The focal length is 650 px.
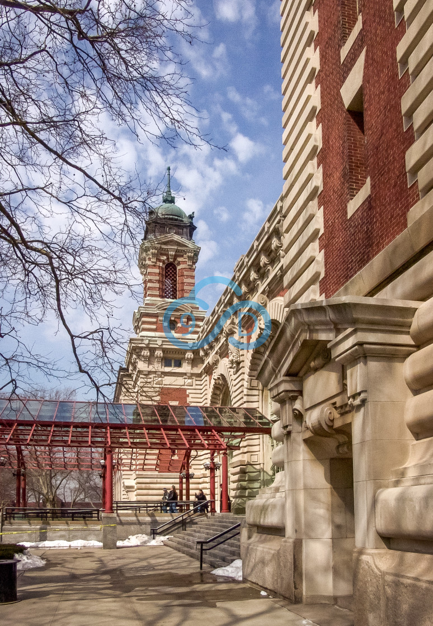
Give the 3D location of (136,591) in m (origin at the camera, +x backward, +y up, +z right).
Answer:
(-11.67, -5.04, -1.45)

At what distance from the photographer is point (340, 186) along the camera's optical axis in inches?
467

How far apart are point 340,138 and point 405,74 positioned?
109 inches

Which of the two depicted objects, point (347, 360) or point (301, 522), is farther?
point (301, 522)

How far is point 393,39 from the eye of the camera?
980cm

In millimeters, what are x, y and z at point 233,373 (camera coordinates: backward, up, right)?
(-34719, -3230, 886)

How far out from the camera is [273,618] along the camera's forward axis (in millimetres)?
8539

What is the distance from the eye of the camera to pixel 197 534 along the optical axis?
23125mm

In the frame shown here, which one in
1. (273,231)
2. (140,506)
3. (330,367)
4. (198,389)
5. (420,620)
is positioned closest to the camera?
(420,620)

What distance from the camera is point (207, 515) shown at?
94.1ft

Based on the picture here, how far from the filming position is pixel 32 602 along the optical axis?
35.0 ft

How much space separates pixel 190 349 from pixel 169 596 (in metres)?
35.5

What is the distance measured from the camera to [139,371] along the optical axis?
11898mm

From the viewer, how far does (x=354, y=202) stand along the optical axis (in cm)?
1102

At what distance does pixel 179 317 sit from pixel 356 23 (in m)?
41.4

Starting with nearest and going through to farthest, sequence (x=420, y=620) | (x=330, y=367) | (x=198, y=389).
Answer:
1. (x=420, y=620)
2. (x=330, y=367)
3. (x=198, y=389)

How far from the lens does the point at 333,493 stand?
9.73 meters

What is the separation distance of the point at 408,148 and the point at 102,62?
178 inches

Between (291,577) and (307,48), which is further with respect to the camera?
(307,48)

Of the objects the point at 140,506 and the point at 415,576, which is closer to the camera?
the point at 415,576

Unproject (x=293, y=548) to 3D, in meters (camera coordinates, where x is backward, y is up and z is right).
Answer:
(-9.50, -3.47, 1.14)

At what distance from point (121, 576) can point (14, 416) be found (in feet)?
58.1

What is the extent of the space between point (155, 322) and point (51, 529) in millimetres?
26593
